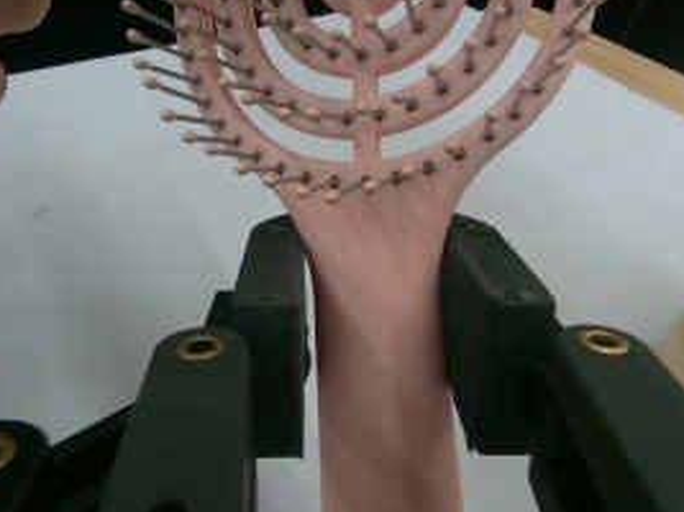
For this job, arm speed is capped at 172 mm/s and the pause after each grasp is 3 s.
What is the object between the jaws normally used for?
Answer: It is normally used for brushing and detangling hair.
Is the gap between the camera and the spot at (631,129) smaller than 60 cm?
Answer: Yes
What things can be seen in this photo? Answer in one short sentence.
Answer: A pink hairbrush, dark gripper jaws, a pale surface and part of a hand at the upper left edge can be seen.
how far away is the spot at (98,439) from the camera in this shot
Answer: 6.7 cm
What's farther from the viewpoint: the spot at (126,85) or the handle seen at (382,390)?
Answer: The spot at (126,85)
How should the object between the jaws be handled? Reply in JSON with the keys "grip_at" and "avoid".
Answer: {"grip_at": "the smooth handle", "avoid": "pressing on or bending the pins"}
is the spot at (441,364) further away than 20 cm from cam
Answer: No
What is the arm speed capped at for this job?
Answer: The arm speed is capped at 172 mm/s.
